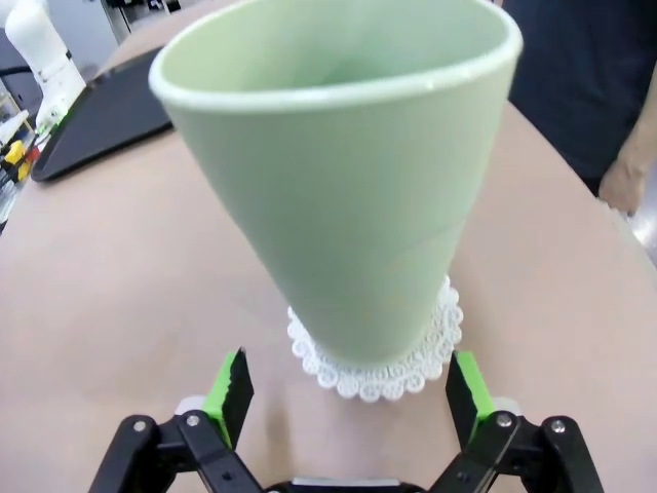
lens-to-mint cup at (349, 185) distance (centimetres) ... 6.8
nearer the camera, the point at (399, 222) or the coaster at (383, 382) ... point at (399, 222)
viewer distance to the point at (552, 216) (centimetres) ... 22.1
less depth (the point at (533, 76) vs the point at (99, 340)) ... point at (99, 340)
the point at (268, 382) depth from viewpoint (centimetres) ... 18.7
